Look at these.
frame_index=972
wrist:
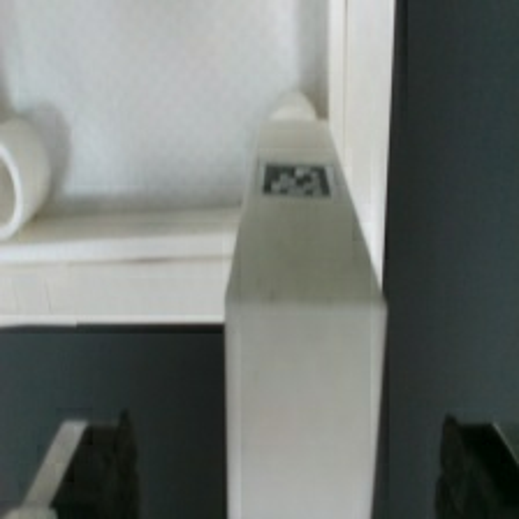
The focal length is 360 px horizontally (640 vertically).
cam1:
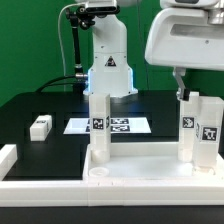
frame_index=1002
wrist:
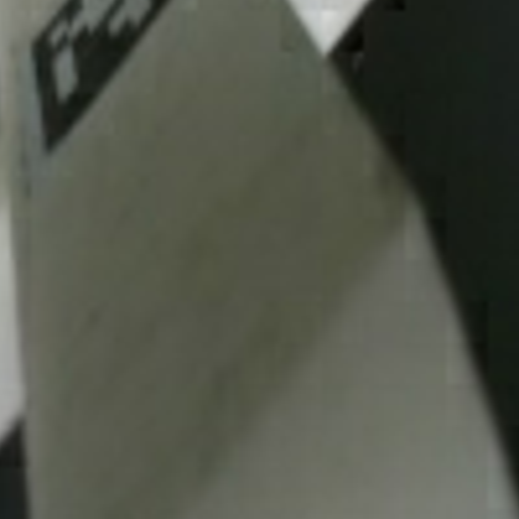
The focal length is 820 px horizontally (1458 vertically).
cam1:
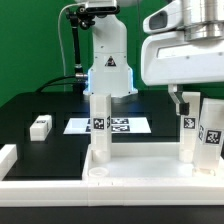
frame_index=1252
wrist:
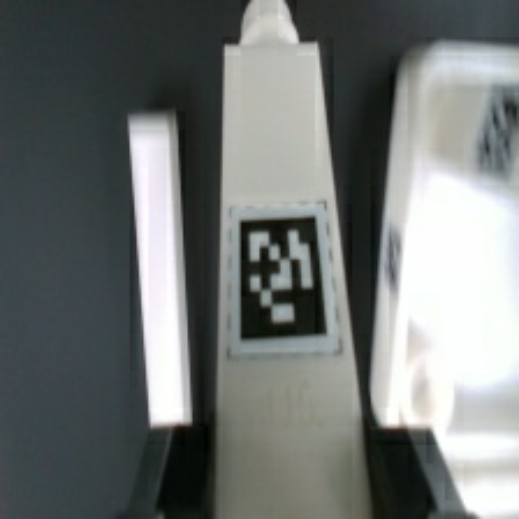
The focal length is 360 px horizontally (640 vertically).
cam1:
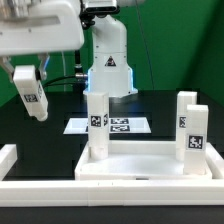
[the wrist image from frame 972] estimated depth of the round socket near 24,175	8.1 in
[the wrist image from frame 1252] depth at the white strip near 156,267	8.6 in
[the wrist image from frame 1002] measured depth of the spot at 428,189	9.2 in
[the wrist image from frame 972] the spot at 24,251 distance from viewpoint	8.2 in
